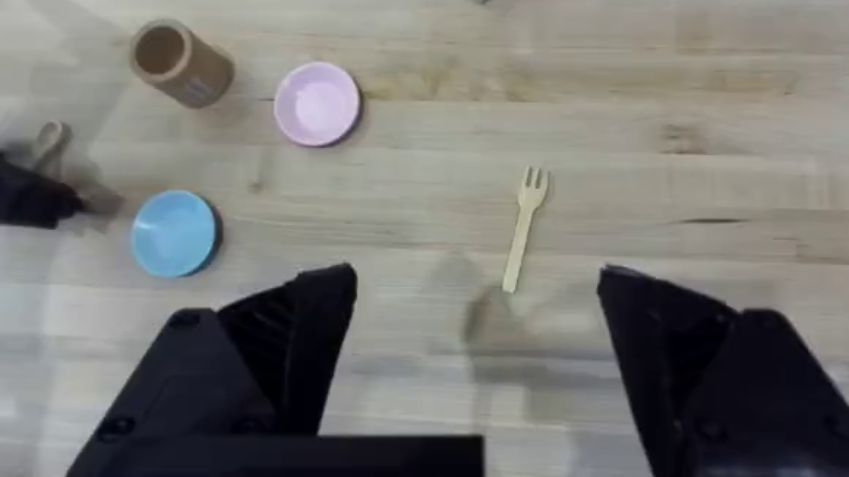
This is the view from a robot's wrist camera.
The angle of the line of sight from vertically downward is 13 degrees.
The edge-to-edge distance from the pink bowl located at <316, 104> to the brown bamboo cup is 4.8 centimetres.
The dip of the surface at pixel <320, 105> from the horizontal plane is 3 degrees.
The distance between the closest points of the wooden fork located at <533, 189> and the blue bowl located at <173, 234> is 25.7 centimetres.
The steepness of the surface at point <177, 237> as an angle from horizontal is 1 degree.
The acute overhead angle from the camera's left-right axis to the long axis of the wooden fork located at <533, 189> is 77 degrees.
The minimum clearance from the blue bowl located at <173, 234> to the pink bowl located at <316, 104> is 9.5 centimetres.
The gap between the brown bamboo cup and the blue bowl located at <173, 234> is 7.6 centimetres.
